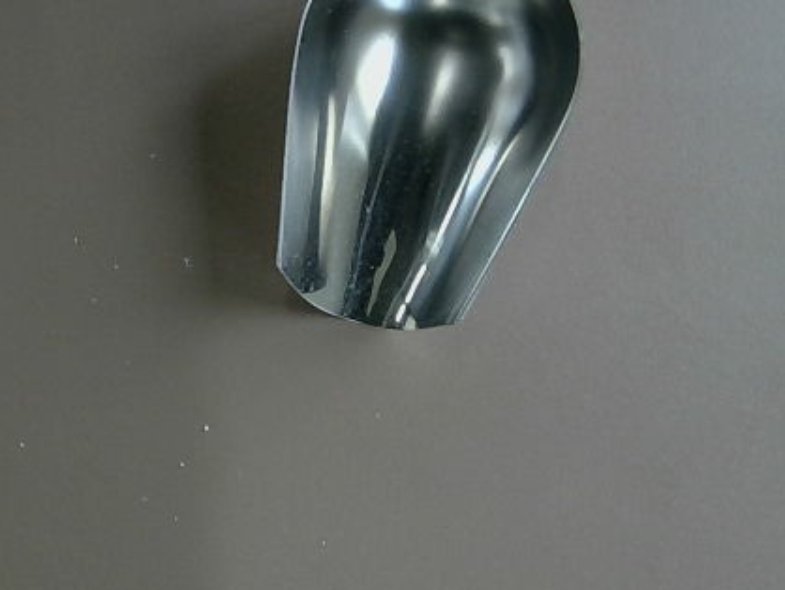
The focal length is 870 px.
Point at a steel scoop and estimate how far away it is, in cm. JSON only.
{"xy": [436, 64], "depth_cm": 31.8}
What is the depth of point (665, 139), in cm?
33.8
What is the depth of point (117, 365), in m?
0.334
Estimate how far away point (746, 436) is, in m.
0.332
